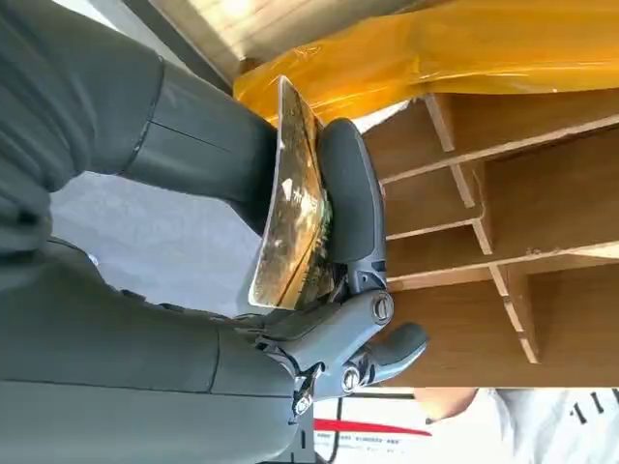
Q1. camera to the surface at [161, 199] distance pls
(in m) Leave out the unit.
A1. 1.941

Q2. What's the distance to the surface at [123, 218] from the camera position? (in m) Leave out the unit.
A2. 2.168

Q3. How far is the surface at [455, 420] from where the picture was taken? (in m) Leave out the unit.
A3. 0.607

Q4. How far does the camera sit from the surface at [309, 59]? (in m) Leave out the unit.
A4. 0.180

Q5. The surface at [441, 356] — depth? (in m) Leave out the unit.
A5. 0.238

Q6. What's the depth of the surface at [397, 284] in this frame? (in m) Leave out the unit.
A6. 0.271

